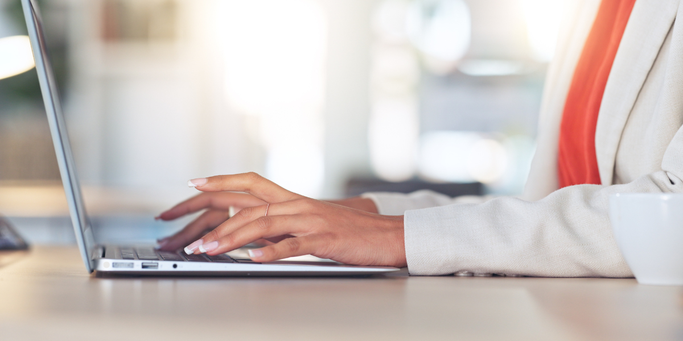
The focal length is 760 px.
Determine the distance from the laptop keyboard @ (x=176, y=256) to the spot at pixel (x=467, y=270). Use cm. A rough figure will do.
21
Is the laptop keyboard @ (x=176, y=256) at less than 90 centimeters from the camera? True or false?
true
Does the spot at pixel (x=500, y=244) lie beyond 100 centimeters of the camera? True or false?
false
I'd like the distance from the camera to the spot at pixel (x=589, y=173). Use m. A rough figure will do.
0.71
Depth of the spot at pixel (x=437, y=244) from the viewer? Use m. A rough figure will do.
0.54
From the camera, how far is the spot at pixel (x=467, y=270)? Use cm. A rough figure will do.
54
